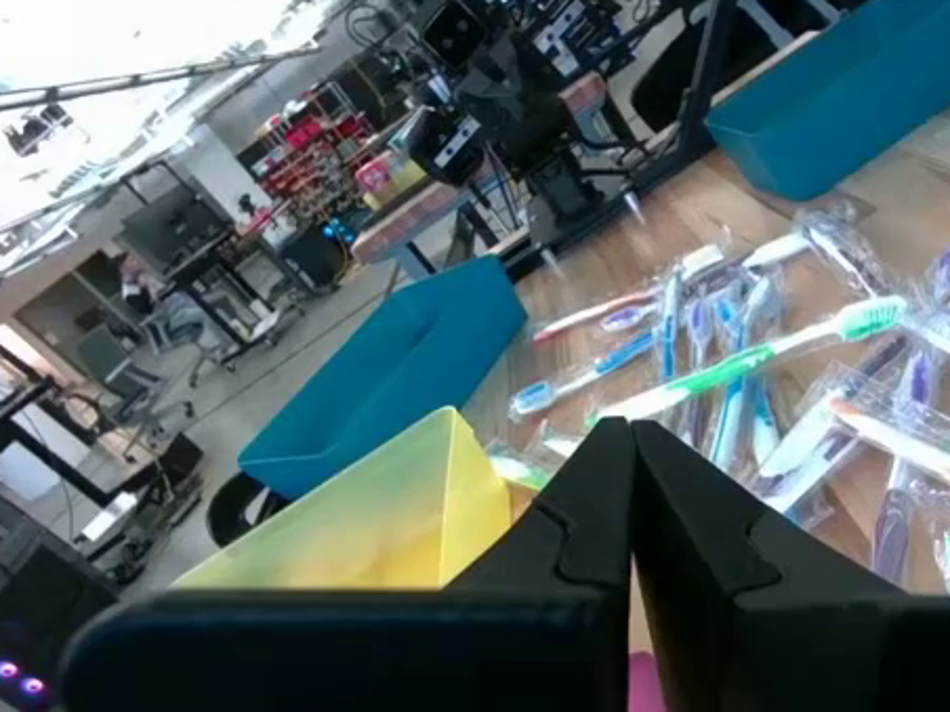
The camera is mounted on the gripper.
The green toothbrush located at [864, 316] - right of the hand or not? yep
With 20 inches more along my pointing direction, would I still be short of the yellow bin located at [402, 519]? nope
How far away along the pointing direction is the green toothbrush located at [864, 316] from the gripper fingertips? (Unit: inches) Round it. about 9 inches
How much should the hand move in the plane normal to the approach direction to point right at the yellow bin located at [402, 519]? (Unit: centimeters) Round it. 13 centimeters left; 23 centimeters down
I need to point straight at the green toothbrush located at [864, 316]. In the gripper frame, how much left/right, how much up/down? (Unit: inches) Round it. 5 inches right; 2 inches down
